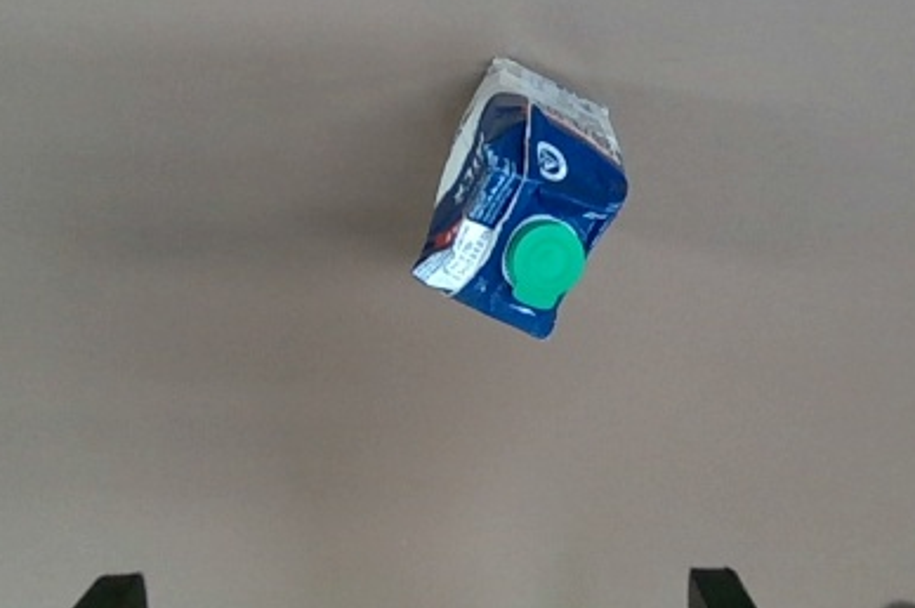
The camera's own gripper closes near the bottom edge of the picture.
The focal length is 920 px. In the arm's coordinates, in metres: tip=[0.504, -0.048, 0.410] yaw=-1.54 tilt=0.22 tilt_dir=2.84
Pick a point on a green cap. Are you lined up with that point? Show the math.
Green cap: pixel (545, 255)
Where the gripper would land: (485, 233)
Error right in the image ≈ 0.025 m
Error up in the image ≈ -0.011 m
Image right, in the arm's axes = (cos(yaw), sin(yaw)) = (cos(-1.54), sin(-1.54)) = (0.031, -1.000)
Image up, in the arm's axes = (-sin(yaw), cos(yaw)) = (1.000, 0.031)
Move = error right · image right + error up · image up = 0.025 · (0.031, -1.000) + (-0.011) · (1.000, 0.031) = (-0.010, -0.025) m
Target = tip + move = (0.504, -0.048) + (-0.010, -0.025) = (0.494, -0.073) m
Length of the move = √((-0.010)² + (-0.025)²) = 0.027 m
Lined up (within 0.02 m)? 0.027 ≥ 0.02, so no
